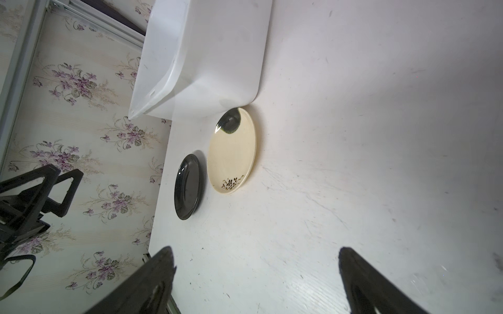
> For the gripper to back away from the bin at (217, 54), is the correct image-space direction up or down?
down
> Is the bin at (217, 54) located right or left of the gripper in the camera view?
left
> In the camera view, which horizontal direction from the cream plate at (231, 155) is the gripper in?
right
